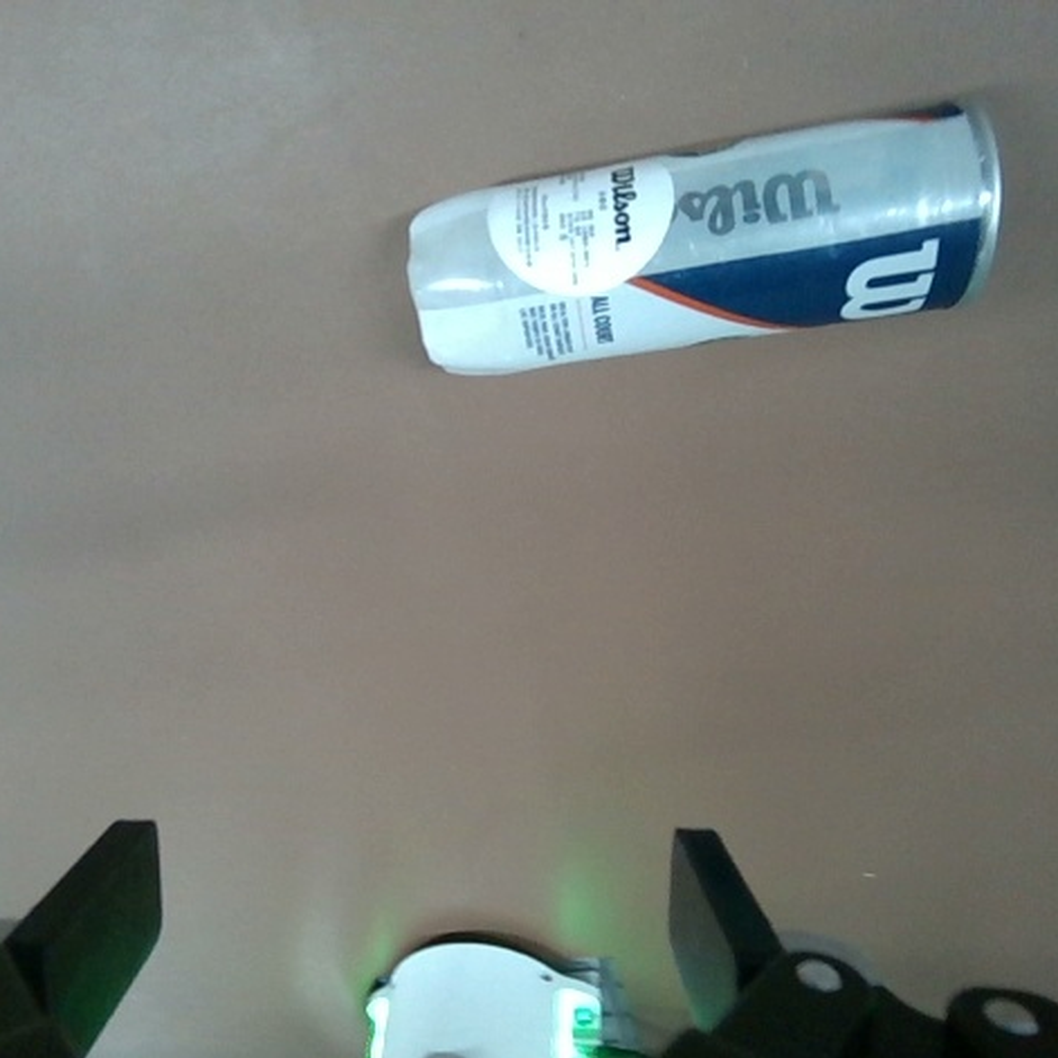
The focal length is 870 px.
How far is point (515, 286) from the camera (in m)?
0.330
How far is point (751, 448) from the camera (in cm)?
42.8
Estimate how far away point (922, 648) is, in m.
0.476
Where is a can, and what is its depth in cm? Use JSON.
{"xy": [856, 219], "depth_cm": 30.3}
